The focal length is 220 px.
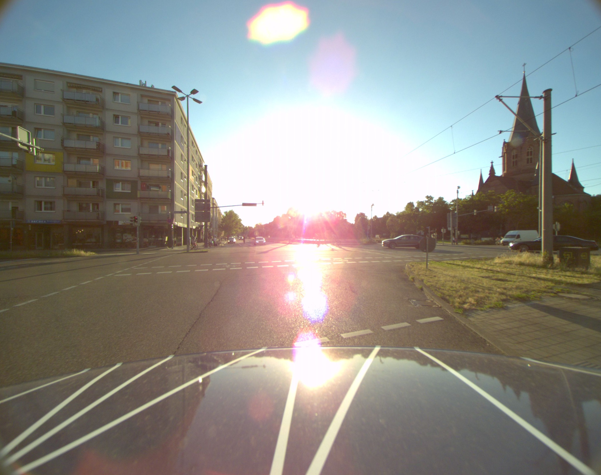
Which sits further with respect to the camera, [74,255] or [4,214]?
[4,214]

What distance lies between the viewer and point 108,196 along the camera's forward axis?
27799 millimetres

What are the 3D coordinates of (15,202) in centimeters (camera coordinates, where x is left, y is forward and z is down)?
(3271, 2580, -406)

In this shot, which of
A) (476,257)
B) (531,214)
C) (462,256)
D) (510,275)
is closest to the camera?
(510,275)

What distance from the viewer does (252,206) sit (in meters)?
32.5

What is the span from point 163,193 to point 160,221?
3652mm

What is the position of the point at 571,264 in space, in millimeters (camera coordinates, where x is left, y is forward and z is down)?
(-9788, 7793, 986)

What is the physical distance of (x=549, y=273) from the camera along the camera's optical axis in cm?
820

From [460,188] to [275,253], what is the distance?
4853cm

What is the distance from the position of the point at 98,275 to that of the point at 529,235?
57315 mm

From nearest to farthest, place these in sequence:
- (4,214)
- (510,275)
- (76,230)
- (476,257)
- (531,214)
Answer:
(510,275)
(476,257)
(4,214)
(76,230)
(531,214)

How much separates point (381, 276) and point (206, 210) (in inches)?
1126

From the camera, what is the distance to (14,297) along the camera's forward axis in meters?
6.41

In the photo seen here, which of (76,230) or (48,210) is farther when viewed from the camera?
(76,230)

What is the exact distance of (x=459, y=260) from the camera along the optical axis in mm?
12457

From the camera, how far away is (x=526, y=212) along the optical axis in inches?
1884

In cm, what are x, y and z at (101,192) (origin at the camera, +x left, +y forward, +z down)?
(2505, 2804, -560)

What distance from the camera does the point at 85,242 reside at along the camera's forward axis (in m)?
29.6

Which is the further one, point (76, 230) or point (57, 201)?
point (76, 230)

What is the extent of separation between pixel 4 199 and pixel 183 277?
34082 mm

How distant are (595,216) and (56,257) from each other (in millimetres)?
98341

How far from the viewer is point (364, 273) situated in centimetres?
864

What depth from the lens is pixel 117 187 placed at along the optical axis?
28.4m
